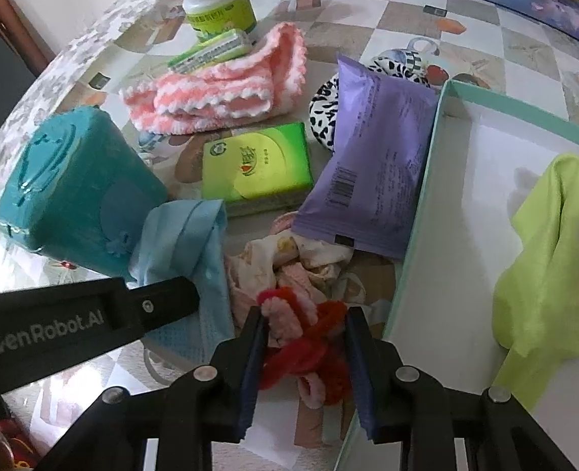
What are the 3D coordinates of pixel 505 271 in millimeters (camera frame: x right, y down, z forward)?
(114, 19, 135)

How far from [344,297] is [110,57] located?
0.37 meters

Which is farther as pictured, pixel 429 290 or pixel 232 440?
pixel 429 290

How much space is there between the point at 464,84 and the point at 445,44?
102 millimetres

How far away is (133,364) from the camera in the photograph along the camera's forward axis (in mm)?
162

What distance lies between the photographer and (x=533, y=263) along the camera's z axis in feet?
0.36

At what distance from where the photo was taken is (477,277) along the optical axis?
0.14 m

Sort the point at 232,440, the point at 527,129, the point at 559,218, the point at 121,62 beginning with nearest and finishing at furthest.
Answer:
1. the point at 232,440
2. the point at 559,218
3. the point at 527,129
4. the point at 121,62

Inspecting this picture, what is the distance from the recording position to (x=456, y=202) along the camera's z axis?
15.6 cm

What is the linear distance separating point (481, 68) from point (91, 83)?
402mm

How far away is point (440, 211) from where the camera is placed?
0.16 m

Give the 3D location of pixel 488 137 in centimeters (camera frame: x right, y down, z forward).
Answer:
(13.1, -6.5, 16.7)

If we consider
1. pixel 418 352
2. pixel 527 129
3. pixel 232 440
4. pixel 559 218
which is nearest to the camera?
pixel 232 440

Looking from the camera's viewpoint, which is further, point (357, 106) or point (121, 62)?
point (121, 62)

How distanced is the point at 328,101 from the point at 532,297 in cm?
16.2

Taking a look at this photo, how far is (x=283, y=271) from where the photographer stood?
0.467 feet

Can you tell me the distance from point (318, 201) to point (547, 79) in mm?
251

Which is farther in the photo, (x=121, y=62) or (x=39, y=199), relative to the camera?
(x=121, y=62)

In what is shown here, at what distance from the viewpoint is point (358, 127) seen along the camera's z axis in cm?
14.1

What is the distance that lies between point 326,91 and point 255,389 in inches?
7.15

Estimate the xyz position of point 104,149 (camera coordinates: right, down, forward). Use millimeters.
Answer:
(-93, -43, 132)

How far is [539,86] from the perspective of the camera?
17.8 cm

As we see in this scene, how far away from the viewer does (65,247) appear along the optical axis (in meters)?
0.12
